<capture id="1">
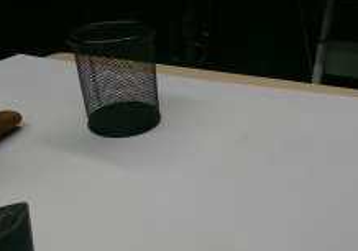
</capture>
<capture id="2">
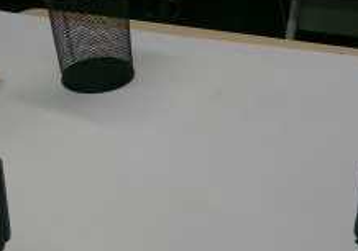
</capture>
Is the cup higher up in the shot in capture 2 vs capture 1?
yes
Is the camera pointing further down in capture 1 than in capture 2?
no
